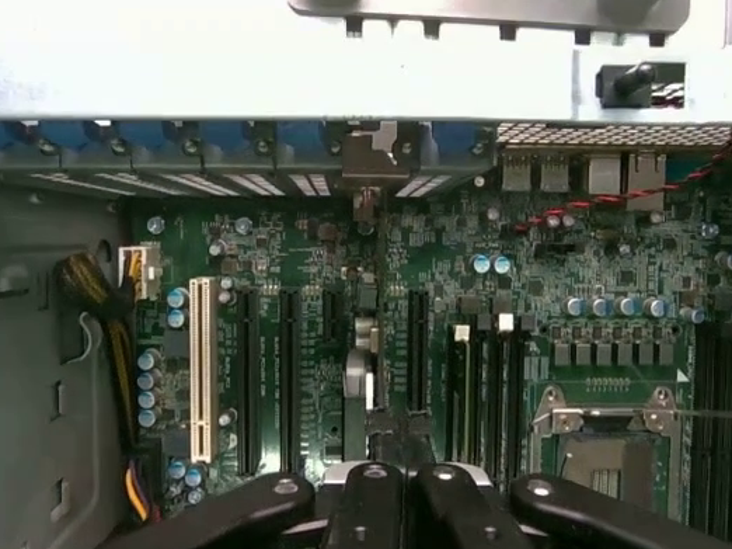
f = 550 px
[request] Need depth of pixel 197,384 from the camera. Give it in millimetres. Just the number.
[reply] 255
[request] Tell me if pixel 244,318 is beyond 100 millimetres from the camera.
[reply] Yes.
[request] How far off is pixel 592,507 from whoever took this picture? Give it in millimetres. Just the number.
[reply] 94
